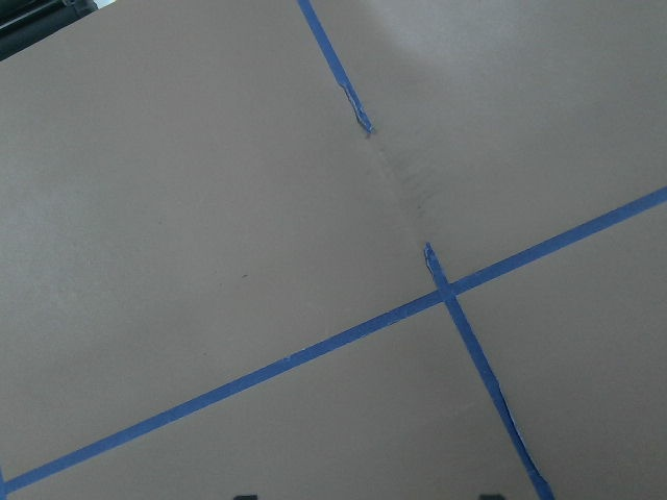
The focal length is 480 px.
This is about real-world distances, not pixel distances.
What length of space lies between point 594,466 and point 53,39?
0.605 m

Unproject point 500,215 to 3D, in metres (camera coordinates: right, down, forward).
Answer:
(0.130, -0.029, 0.377)

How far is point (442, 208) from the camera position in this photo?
38.5 centimetres

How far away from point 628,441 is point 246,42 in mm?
445

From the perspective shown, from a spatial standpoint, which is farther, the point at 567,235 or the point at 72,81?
the point at 72,81

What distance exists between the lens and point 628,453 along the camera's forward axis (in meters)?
0.330

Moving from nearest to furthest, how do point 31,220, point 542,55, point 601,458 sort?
point 601,458, point 542,55, point 31,220

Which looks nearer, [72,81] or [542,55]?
[542,55]

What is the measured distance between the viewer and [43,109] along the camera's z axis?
0.470 m

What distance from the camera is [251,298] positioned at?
1.303ft

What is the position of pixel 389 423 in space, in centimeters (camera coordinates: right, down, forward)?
(4.1, 12.7, 36.0)

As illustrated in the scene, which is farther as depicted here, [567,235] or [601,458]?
[567,235]

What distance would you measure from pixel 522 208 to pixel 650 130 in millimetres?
114

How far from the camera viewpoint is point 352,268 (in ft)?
1.274

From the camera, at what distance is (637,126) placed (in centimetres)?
37.2

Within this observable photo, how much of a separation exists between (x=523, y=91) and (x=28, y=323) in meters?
0.467

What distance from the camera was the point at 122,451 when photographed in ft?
1.280

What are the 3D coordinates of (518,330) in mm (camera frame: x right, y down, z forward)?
(136, 58, 358)

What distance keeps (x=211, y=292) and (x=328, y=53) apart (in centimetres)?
23.2

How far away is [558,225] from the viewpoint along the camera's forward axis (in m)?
0.368

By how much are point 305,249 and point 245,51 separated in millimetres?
197

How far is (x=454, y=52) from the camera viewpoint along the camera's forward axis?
410 millimetres

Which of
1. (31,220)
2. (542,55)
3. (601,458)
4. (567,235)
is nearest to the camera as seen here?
(601,458)
